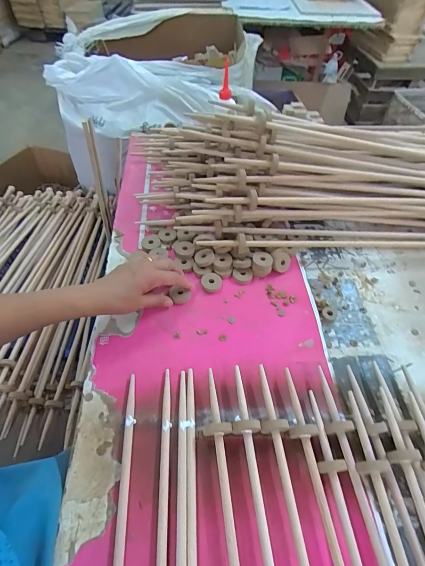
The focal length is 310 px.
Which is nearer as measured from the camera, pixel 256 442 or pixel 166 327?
pixel 256 442

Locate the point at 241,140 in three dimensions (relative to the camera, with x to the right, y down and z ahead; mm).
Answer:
(51, -249, 543)

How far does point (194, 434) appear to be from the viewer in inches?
15.31

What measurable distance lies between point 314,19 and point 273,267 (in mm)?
1436

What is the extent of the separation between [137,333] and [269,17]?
1573 millimetres

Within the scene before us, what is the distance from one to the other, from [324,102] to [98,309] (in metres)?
1.83

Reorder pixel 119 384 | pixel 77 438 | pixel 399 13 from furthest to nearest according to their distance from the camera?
pixel 399 13
pixel 119 384
pixel 77 438

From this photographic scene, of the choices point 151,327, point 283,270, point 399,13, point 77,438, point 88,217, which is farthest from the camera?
point 399,13

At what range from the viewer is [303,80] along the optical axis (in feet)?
6.01

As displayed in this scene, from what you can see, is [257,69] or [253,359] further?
[257,69]

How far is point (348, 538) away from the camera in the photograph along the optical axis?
0.34 metres

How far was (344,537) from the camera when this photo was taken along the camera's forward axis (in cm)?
34.1

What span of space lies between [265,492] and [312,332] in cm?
23.1

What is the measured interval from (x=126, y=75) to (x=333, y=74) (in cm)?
168.8

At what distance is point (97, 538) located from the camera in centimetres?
32.8

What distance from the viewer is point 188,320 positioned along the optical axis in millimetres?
492

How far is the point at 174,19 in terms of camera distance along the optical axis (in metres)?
0.95

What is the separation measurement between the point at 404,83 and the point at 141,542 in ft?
7.95

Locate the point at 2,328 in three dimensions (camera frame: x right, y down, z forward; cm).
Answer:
(-24.1, 5.2, 35.7)

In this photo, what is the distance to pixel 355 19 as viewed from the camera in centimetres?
131.8

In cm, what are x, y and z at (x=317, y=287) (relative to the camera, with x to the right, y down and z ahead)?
(18.4, 0.7, 54.5)

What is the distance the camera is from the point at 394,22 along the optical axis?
1.59 metres

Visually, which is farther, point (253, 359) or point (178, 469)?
point (253, 359)
